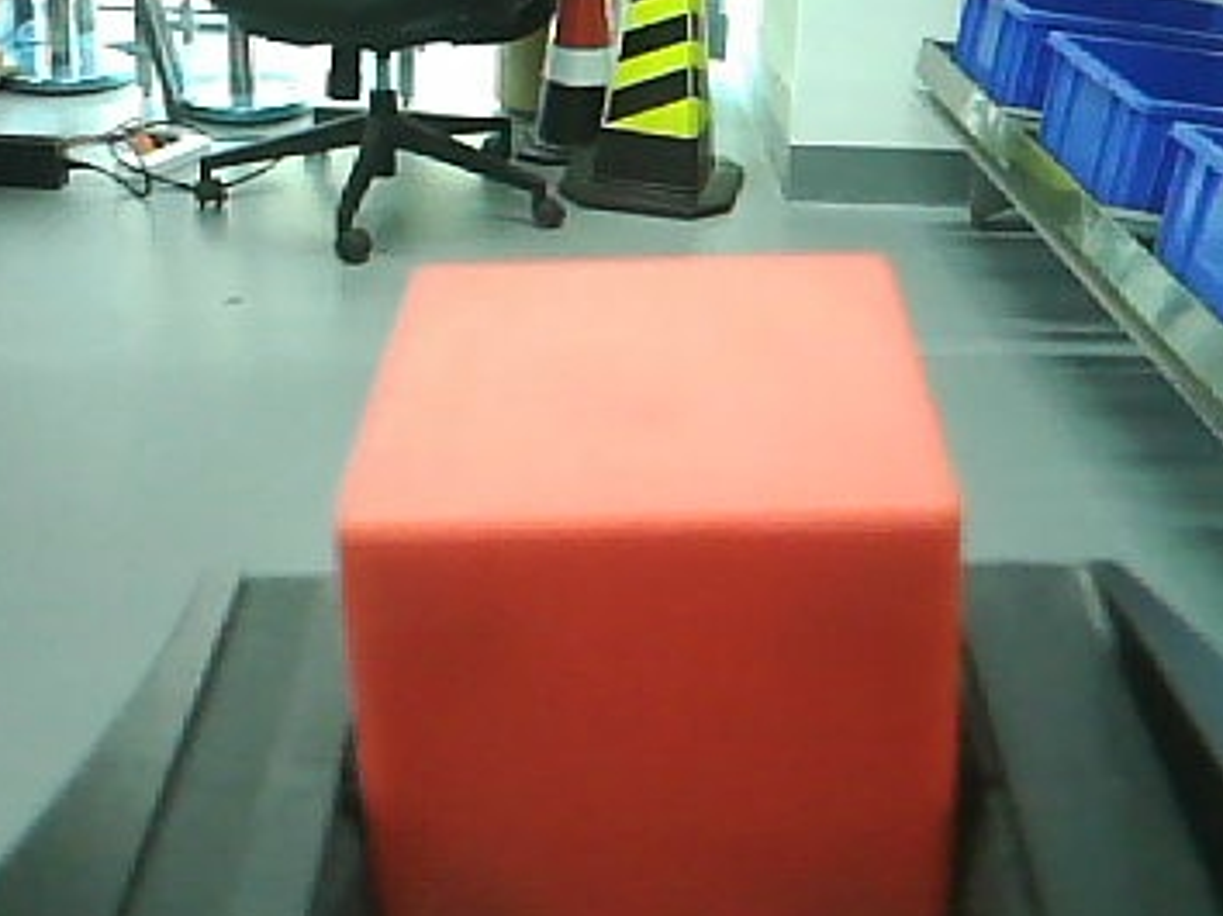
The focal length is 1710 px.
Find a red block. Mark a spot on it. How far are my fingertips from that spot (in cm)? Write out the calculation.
Where the fingertips would meet: pixel (640, 641), depth: about 12.0 cm
Red block: pixel (647, 523), depth: about 8.5 cm
Forward = object depth - fingertip depth = 8.5 - 12.0 = -3.5 cm
Right of the fingertips: about 0.0 cm
Down from the fingertips: about -1.5 cm
Total distance = sqrt(forward^2 + right^2 + down^2) = sqrt((-3.5)^2 + 0.0^2 + (-1.5)^2) = 3.8 cm
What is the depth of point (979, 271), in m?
3.027
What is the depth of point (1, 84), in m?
3.941
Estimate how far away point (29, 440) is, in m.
2.310
